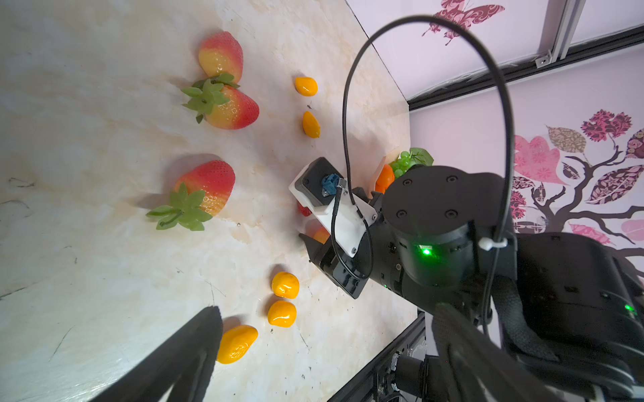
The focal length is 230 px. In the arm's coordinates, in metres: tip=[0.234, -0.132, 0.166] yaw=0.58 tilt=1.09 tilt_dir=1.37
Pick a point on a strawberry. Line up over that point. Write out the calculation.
Strawberry: at (202, 191)
Where the gripper would land: (175, 284)
Offset right in the image ≈ -0.002 m
Offset up in the image ≈ 0.068 m
Image right, in the arm's axes = (cos(yaw), sin(yaw)) = (cos(0.58), sin(0.58)) = (0.836, 0.548)
Image up, in the arm's axes = (-sin(yaw), cos(yaw)) = (-0.548, 0.836)
Move = offset right × image right + offset up × image up = -0.002 × (0.836, 0.548) + 0.068 × (-0.548, 0.836) = (-0.039, 0.056) m
New position = tip + move = (0.234, -0.132) + (-0.039, 0.056) = (0.195, -0.076) m
Length of the move = √((-0.039)² + 0.056²) = 0.068 m
Lined up already (within 0.02 m)? 0.068 ≥ 0.02, so no
